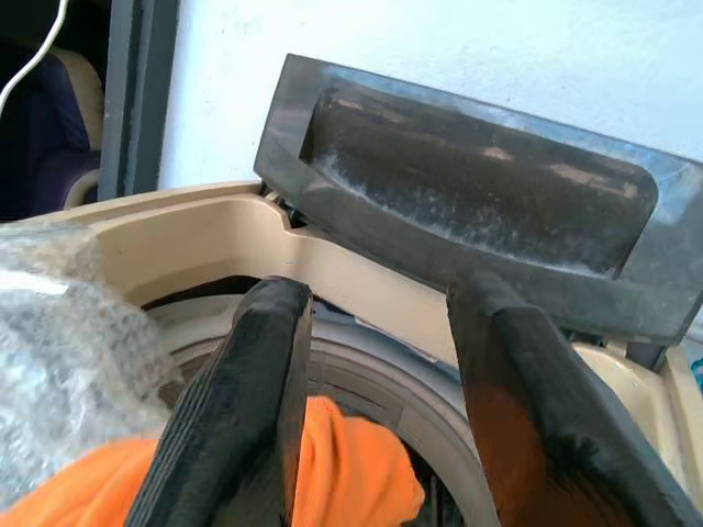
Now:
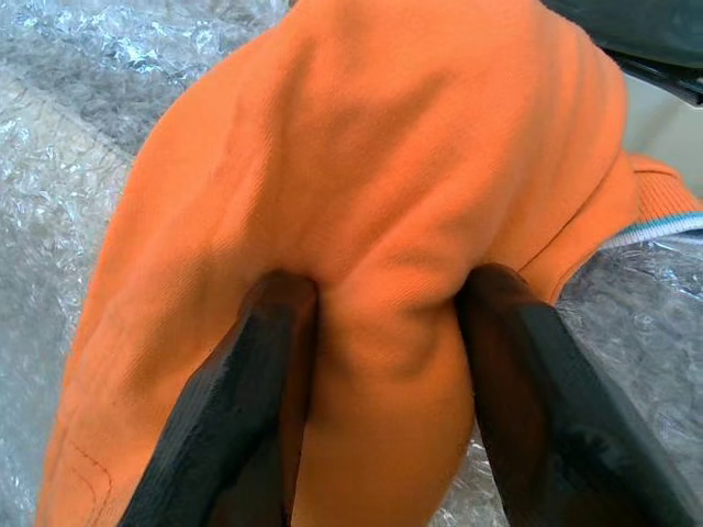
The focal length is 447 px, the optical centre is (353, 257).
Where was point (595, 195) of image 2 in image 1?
out of view
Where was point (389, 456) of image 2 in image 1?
out of view
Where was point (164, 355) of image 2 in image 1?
out of view
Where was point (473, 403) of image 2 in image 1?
on the gripper
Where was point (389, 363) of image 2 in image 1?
out of view
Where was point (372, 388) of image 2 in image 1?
out of view
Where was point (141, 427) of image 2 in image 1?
out of view
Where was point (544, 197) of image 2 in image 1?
out of view
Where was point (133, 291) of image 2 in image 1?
out of view
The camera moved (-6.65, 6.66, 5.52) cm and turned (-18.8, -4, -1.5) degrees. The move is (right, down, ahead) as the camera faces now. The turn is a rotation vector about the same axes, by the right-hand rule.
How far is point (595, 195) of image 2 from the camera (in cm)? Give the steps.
In image 1: out of view, so can't triangulate
Depth by eye ≈ 10.1 cm
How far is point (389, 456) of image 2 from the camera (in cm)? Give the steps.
In image 1: out of view, so can't triangulate
Depth by eye ≈ 8.6 cm
